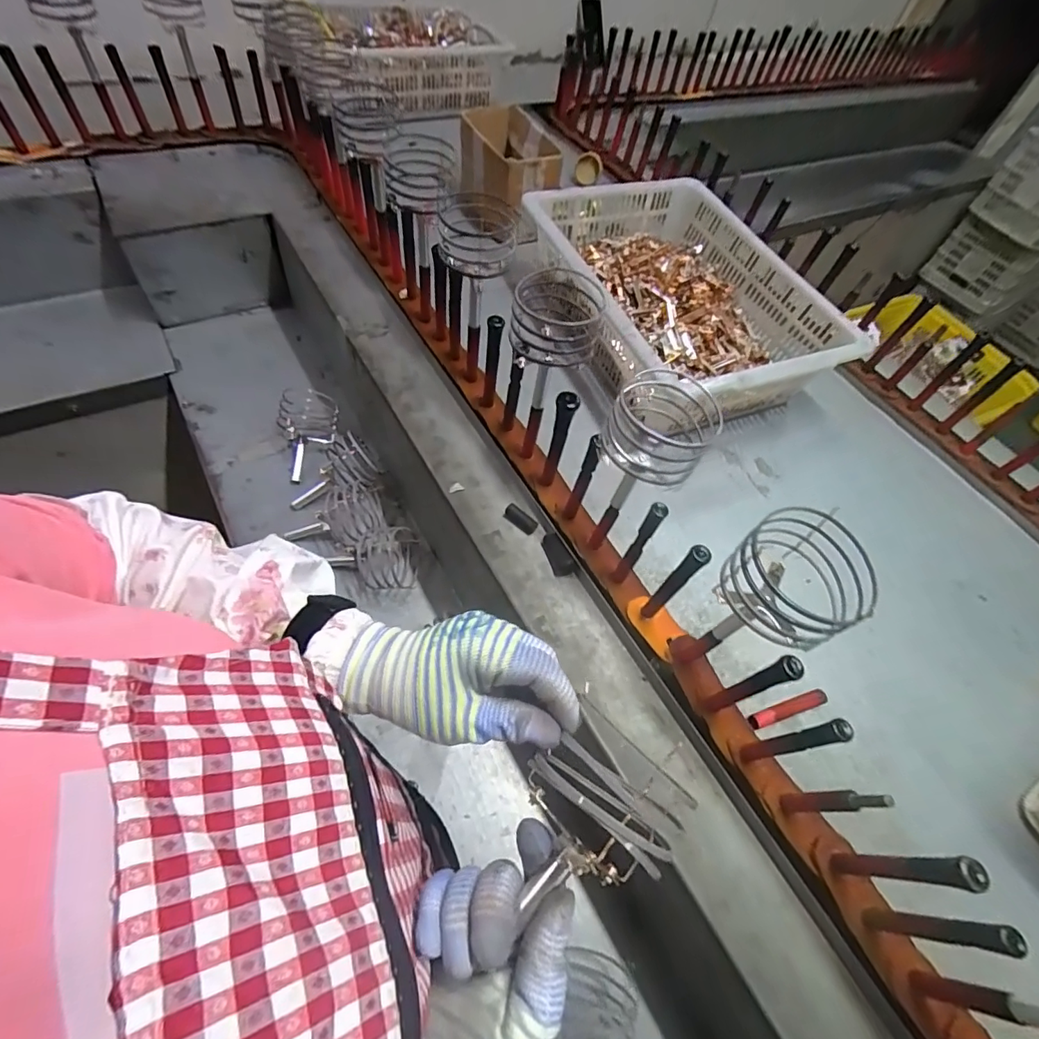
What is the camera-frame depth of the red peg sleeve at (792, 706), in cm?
55.5
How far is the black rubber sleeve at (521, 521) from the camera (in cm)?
63.4
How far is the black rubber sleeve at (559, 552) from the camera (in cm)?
61.4
